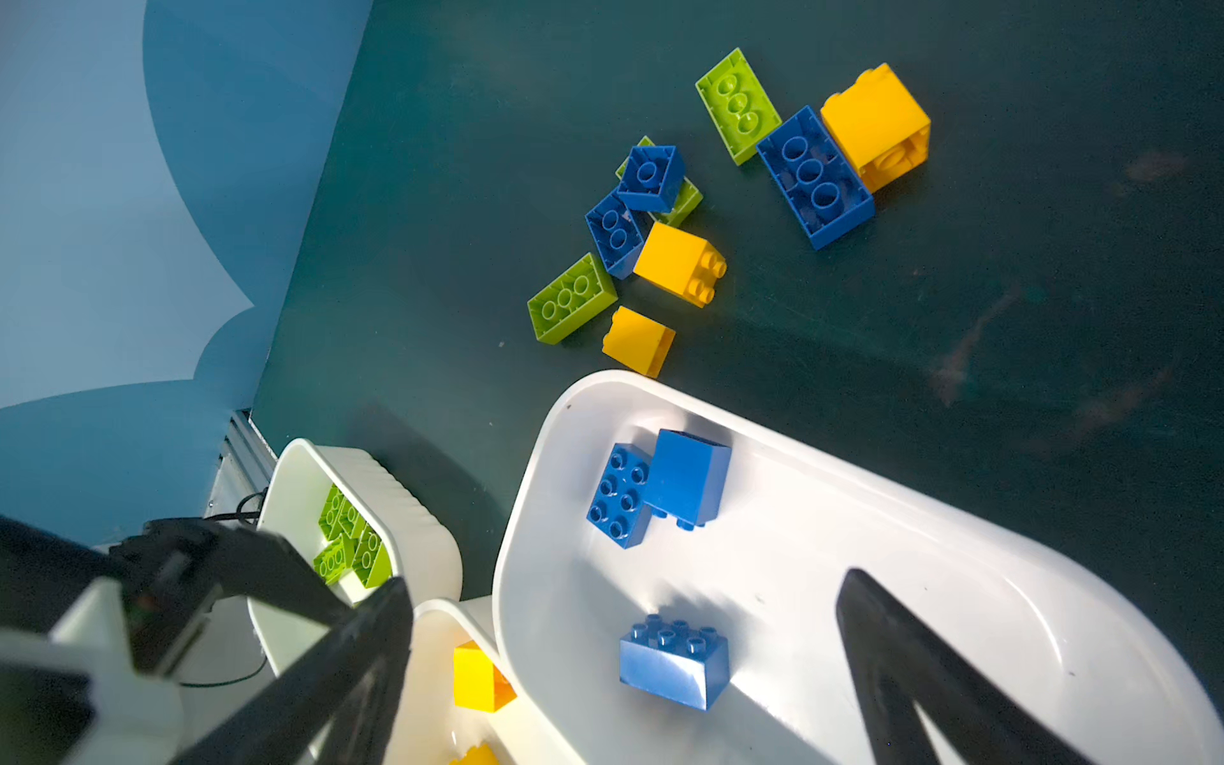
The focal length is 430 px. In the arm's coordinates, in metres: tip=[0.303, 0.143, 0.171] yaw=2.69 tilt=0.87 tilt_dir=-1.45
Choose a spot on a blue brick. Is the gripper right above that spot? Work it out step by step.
Blue brick: at (830, 200)
Where the gripper would land: (774, 521)
Error right in the picture ≈ 0.044 m
Error up in the picture ≈ 0.152 m
Picture right, in the arm's axes = (cos(yaw), sin(yaw)) = (cos(2.69), sin(2.69)) = (-0.900, 0.436)
Picture up, in the arm's axes = (-sin(yaw), cos(yaw)) = (-0.436, -0.900)
Move = error right × picture right + error up × picture up = 0.044 × (-0.900, 0.436) + 0.152 × (-0.436, -0.900) = (-0.106, -0.118) m
Goal = tip + move = (0.303, 0.143) + (-0.106, -0.118) = (0.197, 0.025) m
Length of the move = √((-0.106)² + (-0.118)²) = 0.159 m
Lined up (within 0.02 m)? 0.159 ≥ 0.02, so no
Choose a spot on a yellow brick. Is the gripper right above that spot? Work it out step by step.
Yellow brick: at (635, 341)
Where the gripper would land: (774, 521)
Error right in the picture ≈ -0.074 m
Error up in the picture ≈ 0.100 m
Picture right, in the arm's axes = (cos(yaw), sin(yaw)) = (cos(2.69), sin(2.69)) = (-0.900, 0.436)
Picture up, in the arm's axes = (-sin(yaw), cos(yaw)) = (-0.436, -0.900)
Move = error right × picture right + error up × picture up = -0.074 × (-0.900, 0.436) + 0.100 × (-0.436, -0.900) = (0.023, -0.122) m
Goal = tip + move = (0.303, 0.143) + (0.023, -0.122) = (0.326, 0.021) m
Length of the move = √(0.023² + (-0.122)²) = 0.124 m
Lined up (within 0.02 m)? 0.124 ≥ 0.02, so no
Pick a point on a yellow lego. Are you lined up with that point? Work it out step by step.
Yellow lego: at (877, 123)
Where the gripper would land: (774, 521)
Error right in the picture ≈ 0.068 m
Error up in the picture ≈ 0.172 m
Picture right, in the arm's axes = (cos(yaw), sin(yaw)) = (cos(2.69), sin(2.69)) = (-0.900, 0.436)
Picture up, in the arm's axes = (-sin(yaw), cos(yaw)) = (-0.436, -0.900)
Move = error right × picture right + error up × picture up = 0.068 × (-0.900, 0.436) + 0.172 × (-0.436, -0.900) = (-0.136, -0.125) m
Goal = tip + move = (0.303, 0.143) + (-0.136, -0.125) = (0.167, 0.018) m
Length of the move = √((-0.136)² + (-0.125)²) = 0.185 m
Lined up (within 0.02 m)? 0.185 ≥ 0.02, so no
